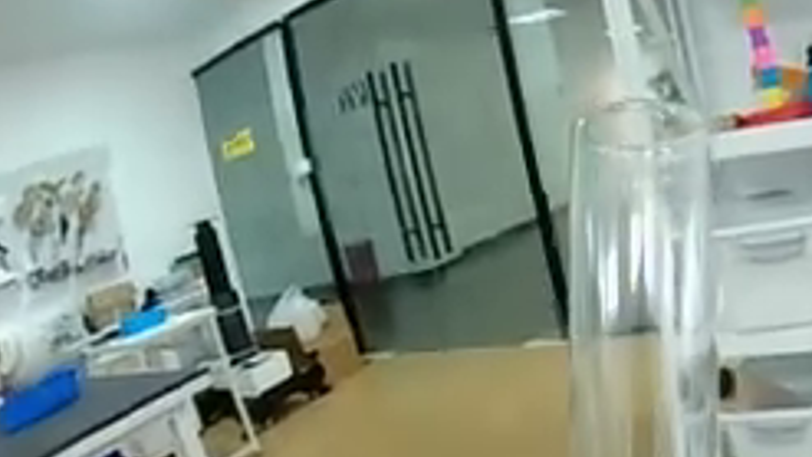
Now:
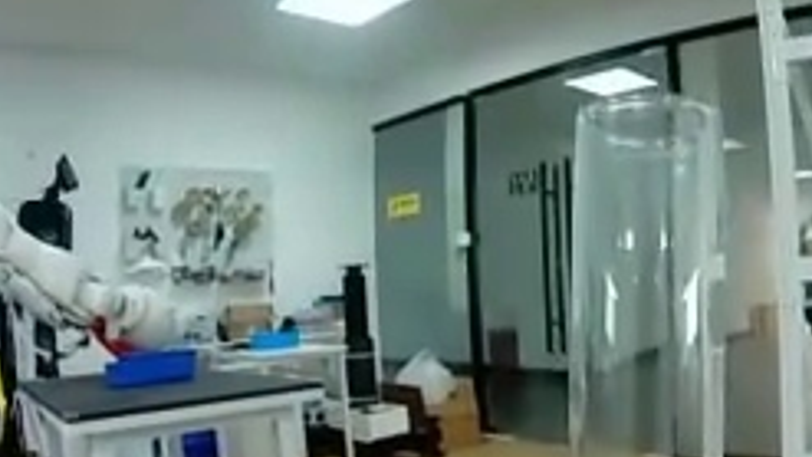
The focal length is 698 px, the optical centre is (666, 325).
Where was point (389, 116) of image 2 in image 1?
[206, 59]
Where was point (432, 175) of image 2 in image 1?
[260, 109]
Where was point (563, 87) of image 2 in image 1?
out of view
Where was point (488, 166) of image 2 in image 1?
[314, 87]
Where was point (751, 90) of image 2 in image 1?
out of view
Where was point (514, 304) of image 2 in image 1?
[365, 218]
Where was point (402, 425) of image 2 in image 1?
[285, 370]
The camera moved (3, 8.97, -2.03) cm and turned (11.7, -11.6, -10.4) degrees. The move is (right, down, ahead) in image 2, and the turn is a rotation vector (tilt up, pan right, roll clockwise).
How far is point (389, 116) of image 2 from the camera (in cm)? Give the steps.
In image 1: (206, 59)
Lens distortion: too large to triangulate
Depth by eye: about 476.2 cm
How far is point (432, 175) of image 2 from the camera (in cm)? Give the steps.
In image 1: (260, 109)
Lens distortion: too large to triangulate
Depth by eye: about 453.1 cm
